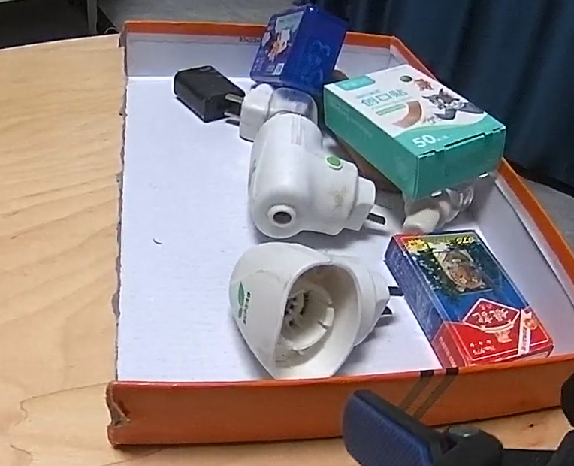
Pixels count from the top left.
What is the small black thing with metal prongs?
It looks like a black plug-in charger.
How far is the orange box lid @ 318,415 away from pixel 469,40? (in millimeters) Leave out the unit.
1329
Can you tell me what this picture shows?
A shallow orange-edged box on a wooden table holds white plug-in devices, a black charger and several small colorful boxes.
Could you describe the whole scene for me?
A shallow cardboard box with orange sides and a white inside sits on a light wooden table. It holds two large white plug-in devices, a black plug, and small boxes in green, blue and red. Dark blue fabric hangs in the background, and part of a dark gripper shows at the bottom right.
